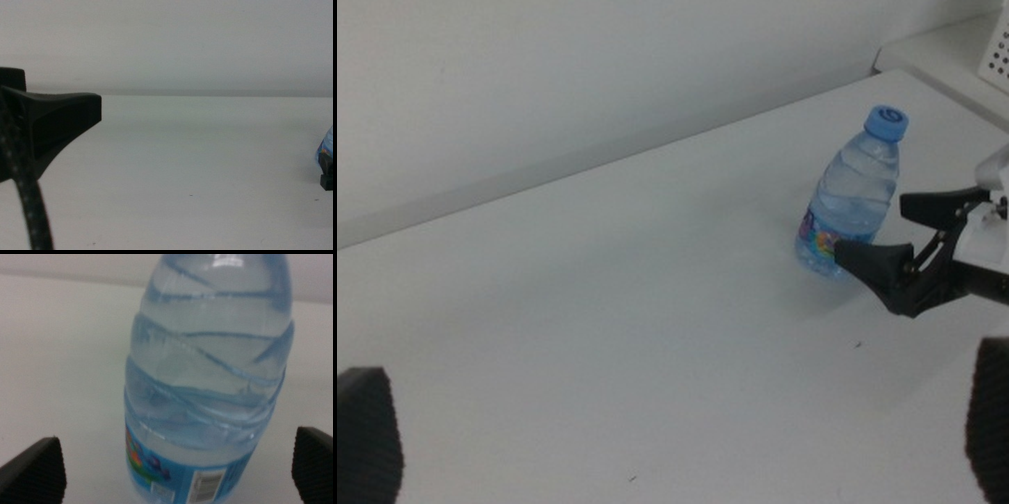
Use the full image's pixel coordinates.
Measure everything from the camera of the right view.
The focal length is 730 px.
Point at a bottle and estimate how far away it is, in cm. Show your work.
Position in the image: (849, 197)
Edges: (822, 175), (890, 205)
Apparent size = √((890 - 822)² + (205 - 175)²) = 74 px
True size ≈ 6.3 cm
Distance = focal length · true size / apparent size = 730 · 6.3 / 74 = 62.1 cm
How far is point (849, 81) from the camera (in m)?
1.063
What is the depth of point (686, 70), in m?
0.832
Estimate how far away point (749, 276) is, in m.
0.658
